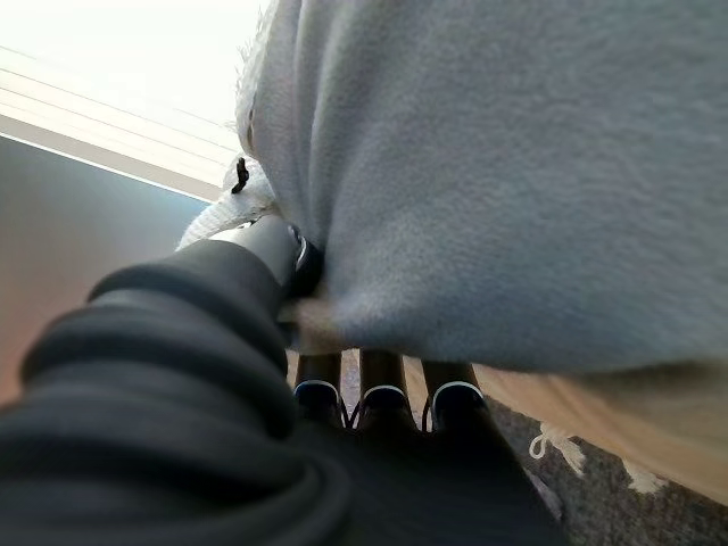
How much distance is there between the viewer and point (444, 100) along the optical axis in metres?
0.061

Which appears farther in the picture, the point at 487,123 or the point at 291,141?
the point at 291,141

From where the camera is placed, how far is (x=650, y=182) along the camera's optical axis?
0.045 metres

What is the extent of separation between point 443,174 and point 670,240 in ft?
0.114

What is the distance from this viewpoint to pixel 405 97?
65mm

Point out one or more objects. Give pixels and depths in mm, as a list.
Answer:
- cushion (512, 171): 55 mm

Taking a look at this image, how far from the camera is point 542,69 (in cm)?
5.1

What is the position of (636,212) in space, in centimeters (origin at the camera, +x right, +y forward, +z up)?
(4.3, 4.7, 0.9)

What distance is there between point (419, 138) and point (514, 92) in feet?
0.057

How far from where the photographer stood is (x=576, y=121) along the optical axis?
5.0cm

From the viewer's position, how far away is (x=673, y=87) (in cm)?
4.3

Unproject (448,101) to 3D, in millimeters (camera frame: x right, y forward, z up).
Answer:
(21, 60, 32)

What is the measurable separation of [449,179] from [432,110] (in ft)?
0.043

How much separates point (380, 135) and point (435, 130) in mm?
12

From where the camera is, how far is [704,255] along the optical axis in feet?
0.142

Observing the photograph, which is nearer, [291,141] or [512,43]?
[512,43]

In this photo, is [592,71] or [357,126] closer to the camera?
[592,71]

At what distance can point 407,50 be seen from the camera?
62mm
